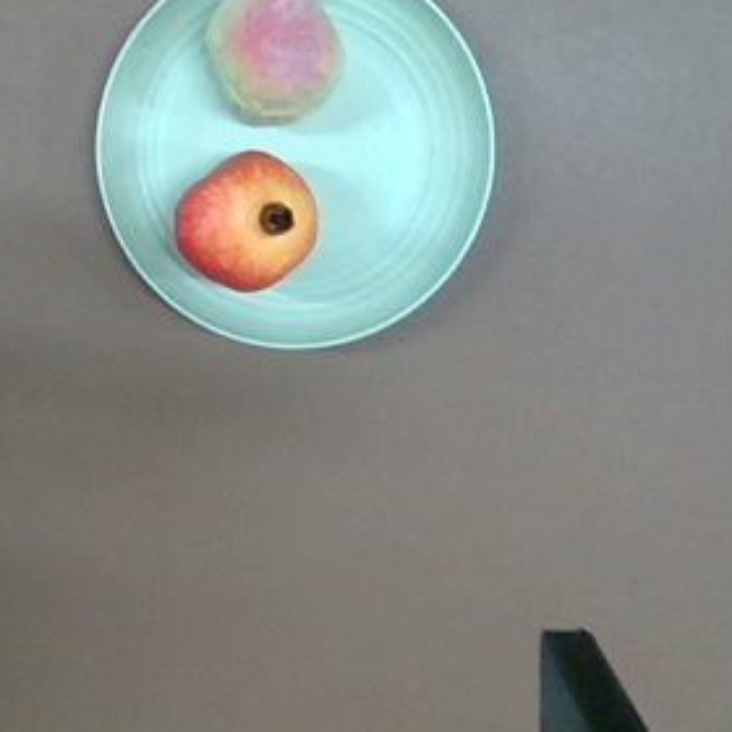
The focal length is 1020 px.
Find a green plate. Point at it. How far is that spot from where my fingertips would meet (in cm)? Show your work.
Where the fingertips would meet: at (243, 654), depth ≈ 16.4 cm
Green plate: at (393, 152), depth ≈ 58.9 cm
Ahead = object depth − fingertip depth = 58.9 − 16.4 = 42.5 cm
Right of the fingertips ≈ 5.9 cm
Down from the fingertips ≈ -13.7 cm
Distance = √(ahead² + right² + down²) = √(42.5² + 5.9² + (-13.7)²) = 45.0 cm
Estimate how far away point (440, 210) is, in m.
0.587
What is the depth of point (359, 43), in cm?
58.1
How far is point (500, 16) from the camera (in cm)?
57.8
